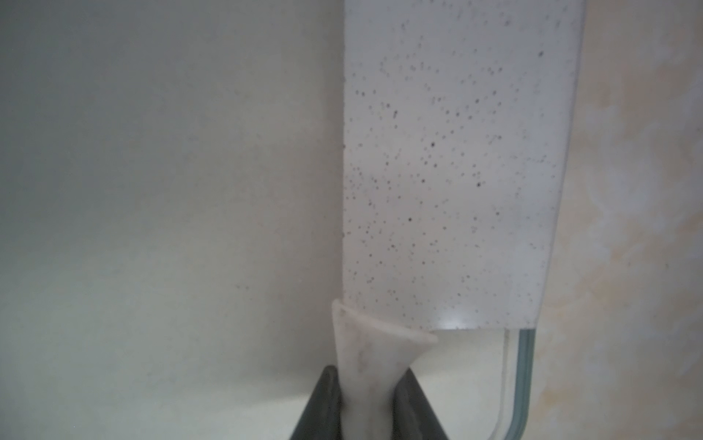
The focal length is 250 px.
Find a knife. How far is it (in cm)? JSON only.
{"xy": [449, 171], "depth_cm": 7.2}
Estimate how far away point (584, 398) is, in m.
0.123
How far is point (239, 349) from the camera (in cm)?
9.3
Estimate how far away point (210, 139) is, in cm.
7.9
